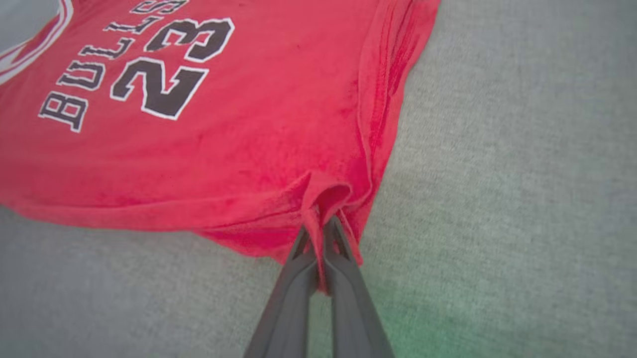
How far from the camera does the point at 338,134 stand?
133mm

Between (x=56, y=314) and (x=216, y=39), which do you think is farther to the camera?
(x=216, y=39)

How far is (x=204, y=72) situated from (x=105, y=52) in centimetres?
11.7

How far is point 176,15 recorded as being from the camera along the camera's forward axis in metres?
0.207

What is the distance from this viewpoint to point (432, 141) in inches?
5.09

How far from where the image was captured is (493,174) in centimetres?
11.8

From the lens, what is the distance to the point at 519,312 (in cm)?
9.5

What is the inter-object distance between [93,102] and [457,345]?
0.890 ft

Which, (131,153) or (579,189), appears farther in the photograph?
(131,153)

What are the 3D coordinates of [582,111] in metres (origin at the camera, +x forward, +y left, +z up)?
(0.127, -0.147, 0.037)

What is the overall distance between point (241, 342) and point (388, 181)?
0.335 ft

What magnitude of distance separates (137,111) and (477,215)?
0.705ft

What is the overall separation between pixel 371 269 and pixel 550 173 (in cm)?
10.0

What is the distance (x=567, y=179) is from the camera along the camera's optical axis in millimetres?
113

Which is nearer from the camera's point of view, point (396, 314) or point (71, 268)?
point (396, 314)

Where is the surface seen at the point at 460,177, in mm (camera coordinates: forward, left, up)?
(120, -71, 0)

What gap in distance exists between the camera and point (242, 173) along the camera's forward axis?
0.135m

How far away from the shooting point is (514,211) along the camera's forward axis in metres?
0.110

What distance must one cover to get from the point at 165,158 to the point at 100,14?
0.745 feet

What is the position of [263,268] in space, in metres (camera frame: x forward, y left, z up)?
(0.117, 0.026, -0.043)

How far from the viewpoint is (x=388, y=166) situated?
0.127m
